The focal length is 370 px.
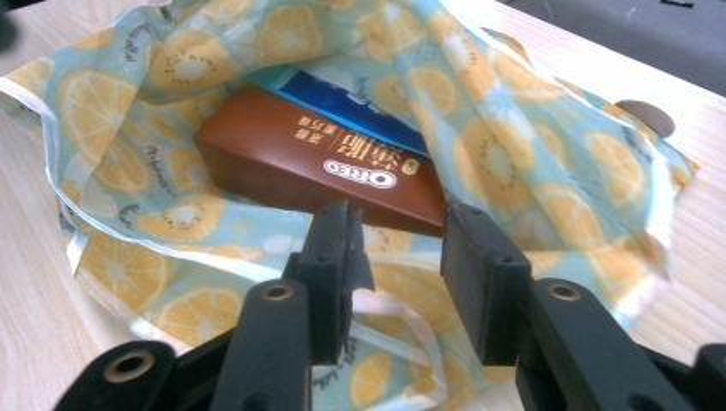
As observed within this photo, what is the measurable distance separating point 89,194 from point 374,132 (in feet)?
0.505

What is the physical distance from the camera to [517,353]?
75mm

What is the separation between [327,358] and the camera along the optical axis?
0.078 meters

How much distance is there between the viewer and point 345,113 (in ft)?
0.769

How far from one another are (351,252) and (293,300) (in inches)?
1.11

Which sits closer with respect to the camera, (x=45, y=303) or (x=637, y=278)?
(x=637, y=278)

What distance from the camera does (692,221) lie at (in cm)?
25.2

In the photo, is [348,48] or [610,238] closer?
[610,238]

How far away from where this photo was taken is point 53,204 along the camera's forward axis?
0.255 metres

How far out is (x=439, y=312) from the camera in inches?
5.58

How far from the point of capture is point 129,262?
0.616ft

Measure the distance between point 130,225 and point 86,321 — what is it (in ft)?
0.213

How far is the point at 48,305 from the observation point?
0.213 m

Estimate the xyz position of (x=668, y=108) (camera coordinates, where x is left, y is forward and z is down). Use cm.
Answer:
(-26.6, 32.0, -8.4)

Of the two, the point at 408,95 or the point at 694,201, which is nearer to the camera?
the point at 408,95

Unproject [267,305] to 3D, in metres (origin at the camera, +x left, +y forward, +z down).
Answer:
(0.017, 0.065, 0.018)

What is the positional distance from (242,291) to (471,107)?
15.3 cm
